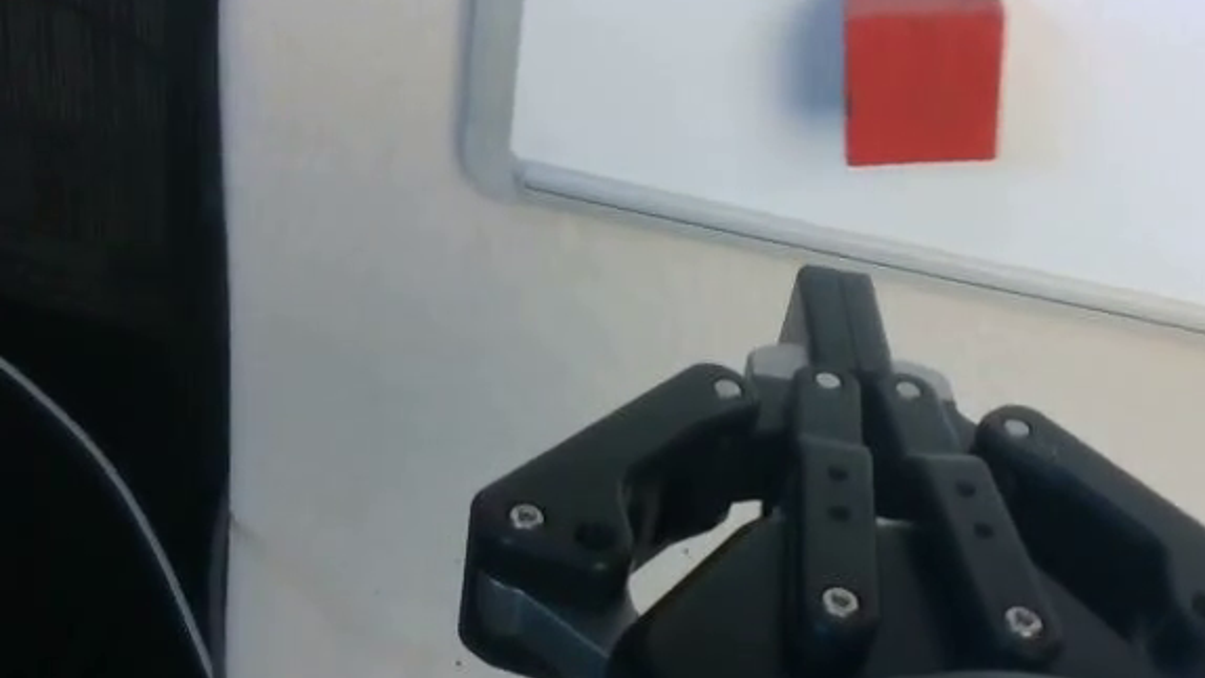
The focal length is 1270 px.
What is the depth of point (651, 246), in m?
0.52
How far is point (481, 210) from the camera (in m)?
0.51
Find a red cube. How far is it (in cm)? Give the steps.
Pixel: (922, 68)
Edges: (844, 76), (1000, 76)
Apparent size = 1000 - 844 = 156 px
Actual size ≈ 4.8 cm
Distance from the camera = focal length × actual size / apparent size = 1270 × 4.8 / 156 = 39.1 cm
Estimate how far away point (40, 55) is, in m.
1.20
